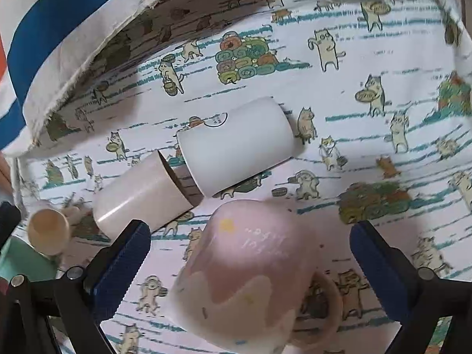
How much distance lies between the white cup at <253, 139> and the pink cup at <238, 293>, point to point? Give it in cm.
Looks like 15.6 cm.

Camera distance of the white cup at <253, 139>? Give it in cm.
Looks like 23.7 cm.

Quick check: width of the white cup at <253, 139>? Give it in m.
0.070 m or so.

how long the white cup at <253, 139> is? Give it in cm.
around 11.0 cm

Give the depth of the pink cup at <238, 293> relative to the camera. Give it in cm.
10.6 cm.

